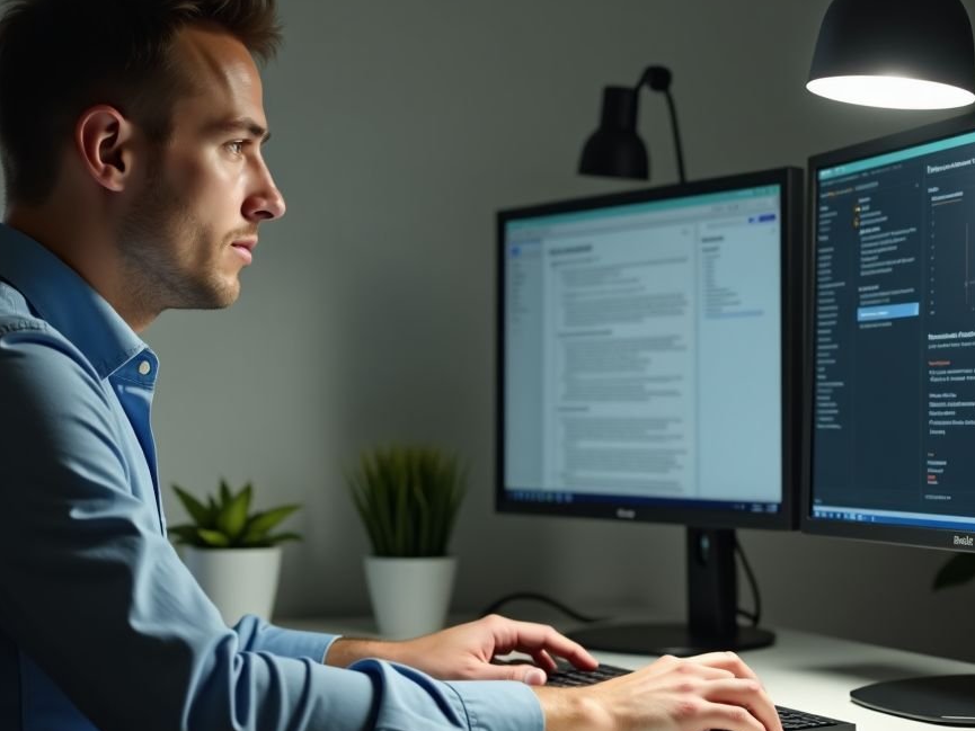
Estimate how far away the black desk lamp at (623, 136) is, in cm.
200.2
